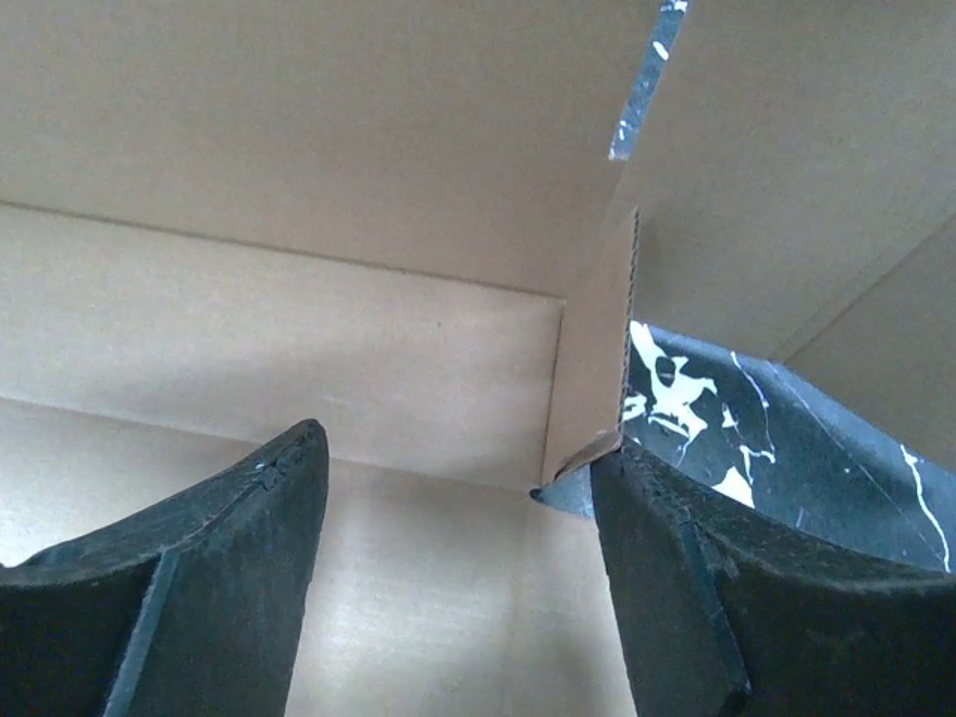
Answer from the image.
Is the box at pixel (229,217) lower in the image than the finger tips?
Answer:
no
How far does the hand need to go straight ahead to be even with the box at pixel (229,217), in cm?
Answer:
6.9
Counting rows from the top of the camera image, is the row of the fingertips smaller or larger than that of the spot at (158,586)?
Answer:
smaller
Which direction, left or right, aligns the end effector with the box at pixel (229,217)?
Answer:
left
